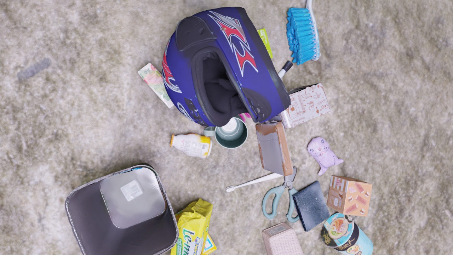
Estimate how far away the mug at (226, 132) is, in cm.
85.4
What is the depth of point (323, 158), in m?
0.927
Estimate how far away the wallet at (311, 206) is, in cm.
94.7
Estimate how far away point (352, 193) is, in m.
0.899
